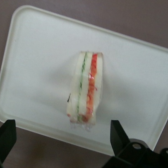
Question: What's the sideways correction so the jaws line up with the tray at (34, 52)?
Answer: 7.8 cm to the left

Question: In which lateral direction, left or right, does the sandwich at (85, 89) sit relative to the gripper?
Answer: right

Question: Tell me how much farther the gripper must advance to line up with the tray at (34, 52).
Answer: 19.5 cm

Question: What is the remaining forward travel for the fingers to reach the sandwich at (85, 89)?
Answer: 14.4 cm

